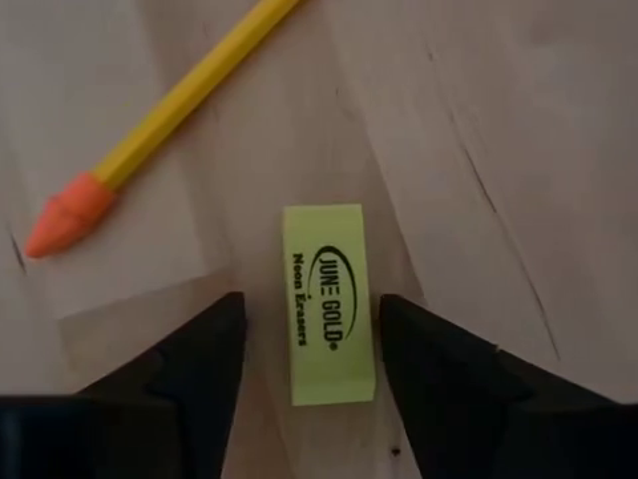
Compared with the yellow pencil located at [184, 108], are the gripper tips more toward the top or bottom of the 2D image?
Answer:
bottom
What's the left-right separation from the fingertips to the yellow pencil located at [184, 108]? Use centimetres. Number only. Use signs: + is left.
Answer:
+3.4
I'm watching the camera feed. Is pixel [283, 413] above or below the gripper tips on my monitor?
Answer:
below
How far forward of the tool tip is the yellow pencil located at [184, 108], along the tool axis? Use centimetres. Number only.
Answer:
1.4
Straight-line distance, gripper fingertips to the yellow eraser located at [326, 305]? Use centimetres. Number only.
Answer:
1.0
